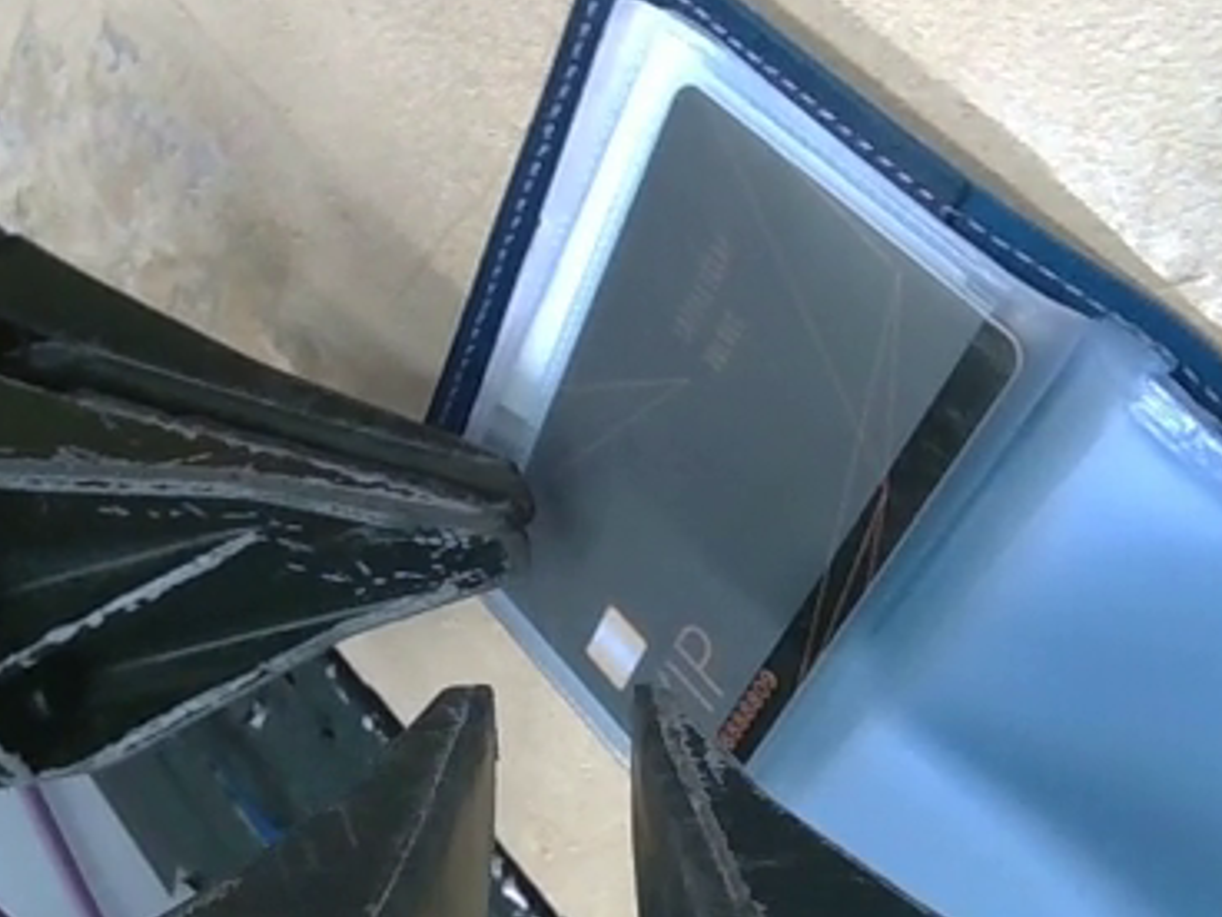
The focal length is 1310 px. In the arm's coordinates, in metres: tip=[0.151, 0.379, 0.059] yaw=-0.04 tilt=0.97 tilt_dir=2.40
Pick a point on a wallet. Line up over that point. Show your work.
Wallet: at (951, 529)
Going straight down, the gripper lands at: (749, 642)
Error right in the image: about 0.028 m
Error up in the image: about 0.022 m
Image right, in the arm's axes = (cos(yaw), sin(yaw)) = (cos(-0.04), sin(-0.04)) = (0.999, -0.040)
Image up, in the arm's axes = (-sin(yaw), cos(yaw)) = (0.040, 0.999)
Move = error right * image right + error up * image up = 0.028 * (0.999, -0.040) + 0.022 * (0.040, 0.999) = (0.029, 0.021) m
Goal = tip + move = (0.151, 0.379) + (0.029, 0.021) = (0.180, 0.400) m
Length of the move = sqrt(0.029^2 + 0.021^2) = 0.036 m
Lined up to begin with (within 0.02 m)? 0.036 >= 0.02, so no
